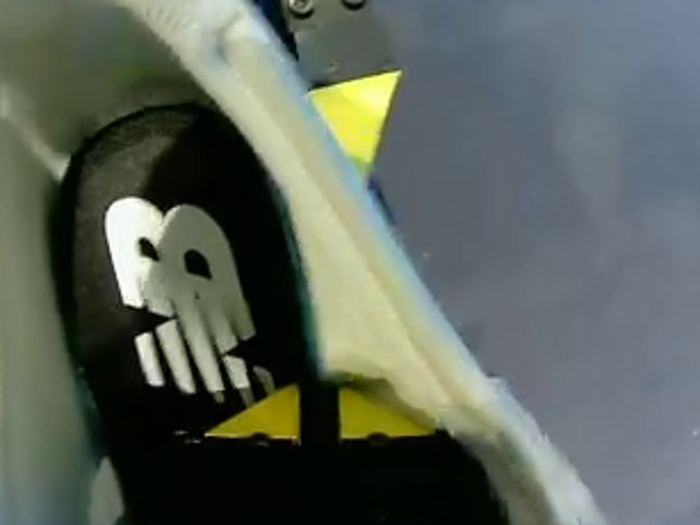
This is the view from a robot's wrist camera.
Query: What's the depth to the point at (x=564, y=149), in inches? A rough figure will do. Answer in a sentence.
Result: The photo places the point at (x=564, y=149) at a depth of 6 inches.
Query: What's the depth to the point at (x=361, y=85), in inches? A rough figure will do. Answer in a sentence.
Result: The photo places the point at (x=361, y=85) at a depth of 4 inches.
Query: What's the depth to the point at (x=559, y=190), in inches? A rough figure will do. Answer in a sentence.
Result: The photo places the point at (x=559, y=190) at a depth of 6 inches.
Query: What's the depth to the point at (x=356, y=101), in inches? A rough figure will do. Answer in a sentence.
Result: The photo places the point at (x=356, y=101) at a depth of 4 inches.
